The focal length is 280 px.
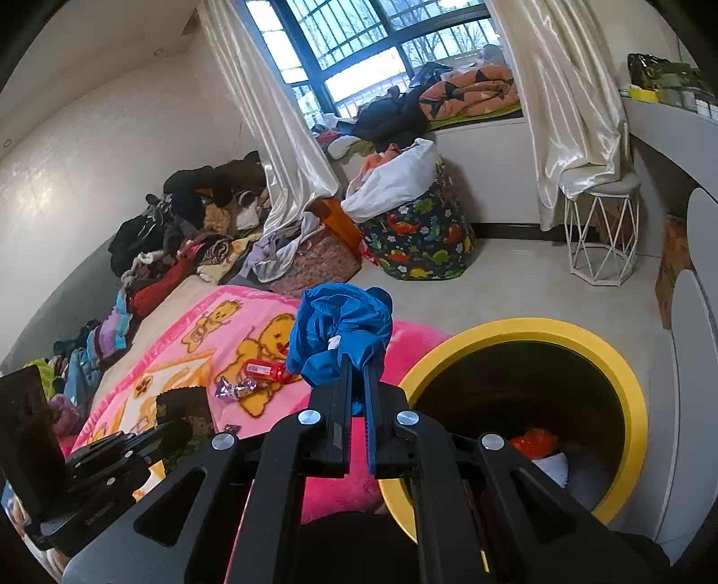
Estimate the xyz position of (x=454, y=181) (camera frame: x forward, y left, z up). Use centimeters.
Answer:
(132.5, -51.8, 60.2)

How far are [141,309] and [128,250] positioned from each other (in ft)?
1.71

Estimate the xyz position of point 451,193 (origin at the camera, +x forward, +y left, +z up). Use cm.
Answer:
(116.1, -43.4, 46.3)

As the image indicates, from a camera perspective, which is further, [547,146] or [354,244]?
[354,244]

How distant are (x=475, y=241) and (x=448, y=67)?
100.5cm

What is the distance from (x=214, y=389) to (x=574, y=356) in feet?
1.84

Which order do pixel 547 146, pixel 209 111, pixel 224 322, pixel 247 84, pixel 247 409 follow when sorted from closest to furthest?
1. pixel 247 409
2. pixel 224 322
3. pixel 547 146
4. pixel 247 84
5. pixel 209 111

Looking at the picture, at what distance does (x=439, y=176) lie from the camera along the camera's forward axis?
3.579ft

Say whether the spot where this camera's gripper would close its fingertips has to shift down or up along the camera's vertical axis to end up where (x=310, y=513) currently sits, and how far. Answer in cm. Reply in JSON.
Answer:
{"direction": "down", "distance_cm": 19.8}

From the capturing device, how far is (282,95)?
4.573 feet

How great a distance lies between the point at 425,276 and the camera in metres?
1.30

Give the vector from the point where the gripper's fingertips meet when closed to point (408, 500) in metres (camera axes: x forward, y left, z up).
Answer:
(0.053, -0.042, -0.138)

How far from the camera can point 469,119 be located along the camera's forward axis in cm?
103.3

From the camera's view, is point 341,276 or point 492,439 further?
point 341,276

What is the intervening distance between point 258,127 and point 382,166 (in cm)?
109.4

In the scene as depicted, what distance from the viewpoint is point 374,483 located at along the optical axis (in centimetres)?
25.2

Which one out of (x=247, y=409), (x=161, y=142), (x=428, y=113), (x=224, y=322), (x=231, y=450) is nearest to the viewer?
(x=231, y=450)

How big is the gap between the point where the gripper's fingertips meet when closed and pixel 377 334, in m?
0.02

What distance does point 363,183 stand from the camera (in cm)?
120.7

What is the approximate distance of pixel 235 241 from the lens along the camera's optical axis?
172.1 cm

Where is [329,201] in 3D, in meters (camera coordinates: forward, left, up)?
(1.696, 0.182, 0.595)

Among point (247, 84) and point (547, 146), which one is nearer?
point (547, 146)

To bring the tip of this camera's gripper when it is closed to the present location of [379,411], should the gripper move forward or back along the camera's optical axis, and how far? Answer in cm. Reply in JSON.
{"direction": "back", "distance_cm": 4.5}

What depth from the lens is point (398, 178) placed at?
104.4 centimetres

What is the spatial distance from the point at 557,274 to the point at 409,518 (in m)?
1.21

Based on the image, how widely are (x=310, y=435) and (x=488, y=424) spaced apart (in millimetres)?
368

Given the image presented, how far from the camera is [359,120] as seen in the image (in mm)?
1517
